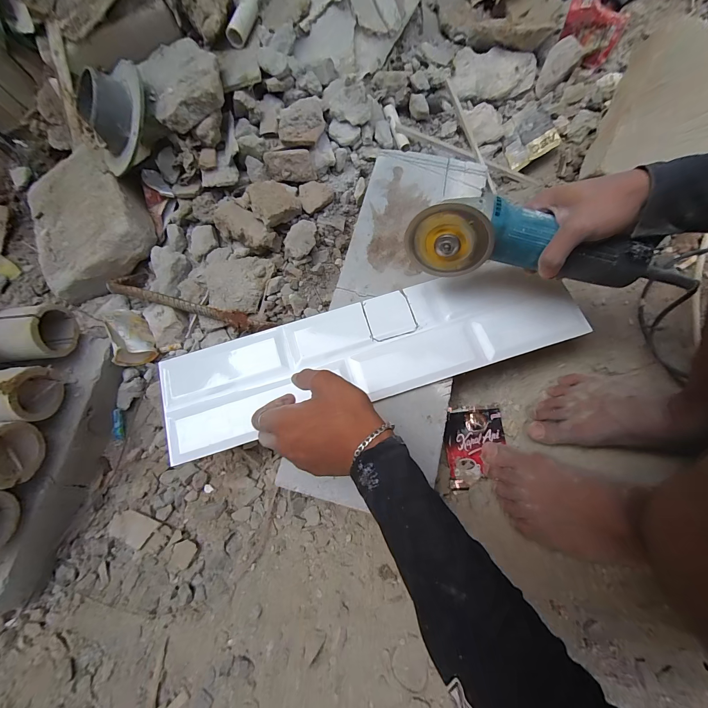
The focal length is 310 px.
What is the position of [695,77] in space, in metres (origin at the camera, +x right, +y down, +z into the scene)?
(0.504, -0.408, 0.461)

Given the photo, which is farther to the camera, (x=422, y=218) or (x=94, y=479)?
(x=94, y=479)

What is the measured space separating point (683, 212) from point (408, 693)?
60.0 centimetres

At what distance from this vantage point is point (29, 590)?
1.361 feet

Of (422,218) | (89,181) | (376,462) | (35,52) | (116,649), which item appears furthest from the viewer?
(35,52)

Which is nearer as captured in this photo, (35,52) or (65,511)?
(65,511)

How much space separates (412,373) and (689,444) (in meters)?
0.36

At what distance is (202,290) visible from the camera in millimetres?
544

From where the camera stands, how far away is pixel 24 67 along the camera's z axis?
0.65 metres

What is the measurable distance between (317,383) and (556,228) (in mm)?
319

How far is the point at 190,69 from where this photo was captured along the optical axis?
50.1 centimetres

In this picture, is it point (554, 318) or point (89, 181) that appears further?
point (89, 181)

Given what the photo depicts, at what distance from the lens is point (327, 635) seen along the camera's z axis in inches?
15.28

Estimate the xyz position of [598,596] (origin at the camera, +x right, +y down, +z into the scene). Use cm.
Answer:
(30.1, 29.8, 38.4)

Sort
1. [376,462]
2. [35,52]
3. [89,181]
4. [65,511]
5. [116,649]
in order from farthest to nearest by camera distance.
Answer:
[35,52] → [89,181] → [65,511] → [116,649] → [376,462]

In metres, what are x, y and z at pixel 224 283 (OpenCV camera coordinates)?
(-0.222, -0.121, 0.536)

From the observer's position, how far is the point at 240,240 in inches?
21.60

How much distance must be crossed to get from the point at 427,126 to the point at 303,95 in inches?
9.91

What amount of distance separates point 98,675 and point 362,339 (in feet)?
1.83

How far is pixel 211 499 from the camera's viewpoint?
474 millimetres

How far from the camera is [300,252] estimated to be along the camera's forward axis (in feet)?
1.72

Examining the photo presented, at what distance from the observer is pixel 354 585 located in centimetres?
40.9

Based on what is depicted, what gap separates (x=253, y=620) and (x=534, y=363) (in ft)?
1.81
